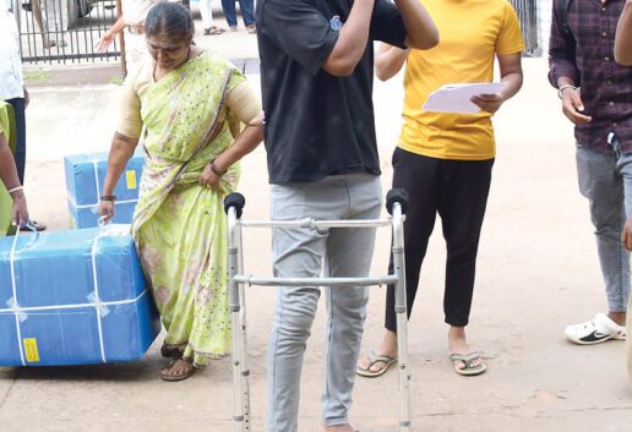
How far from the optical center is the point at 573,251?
6.95 m

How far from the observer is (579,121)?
5.13 meters

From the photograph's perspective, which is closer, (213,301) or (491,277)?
(213,301)

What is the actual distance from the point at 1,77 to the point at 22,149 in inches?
18.2

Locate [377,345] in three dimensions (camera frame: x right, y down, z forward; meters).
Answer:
(0.28, 0.58, 5.66)

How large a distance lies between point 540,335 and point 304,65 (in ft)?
7.55

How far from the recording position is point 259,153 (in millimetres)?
9920

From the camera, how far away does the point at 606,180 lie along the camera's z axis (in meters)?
5.32

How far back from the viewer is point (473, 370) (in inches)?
206

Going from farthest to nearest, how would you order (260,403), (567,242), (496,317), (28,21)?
(28,21) → (567,242) → (496,317) → (260,403)

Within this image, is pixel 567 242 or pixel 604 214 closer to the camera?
pixel 604 214

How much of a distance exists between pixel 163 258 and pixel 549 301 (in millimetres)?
1995

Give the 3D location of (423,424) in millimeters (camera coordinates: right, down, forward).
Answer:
(402, 783, 4738)

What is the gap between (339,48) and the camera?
385 centimetres

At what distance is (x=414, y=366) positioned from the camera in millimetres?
5393

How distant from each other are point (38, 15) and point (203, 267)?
37.7ft

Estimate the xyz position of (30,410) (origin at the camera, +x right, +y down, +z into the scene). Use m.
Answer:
(-1.15, 0.79, 5.00)

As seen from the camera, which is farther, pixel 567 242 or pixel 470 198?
pixel 567 242

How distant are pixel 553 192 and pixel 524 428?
12.4 ft

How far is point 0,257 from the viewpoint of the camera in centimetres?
519

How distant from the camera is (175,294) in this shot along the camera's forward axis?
533 centimetres

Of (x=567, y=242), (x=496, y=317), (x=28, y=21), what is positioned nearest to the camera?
(x=496, y=317)

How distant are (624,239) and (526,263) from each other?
9.50 ft
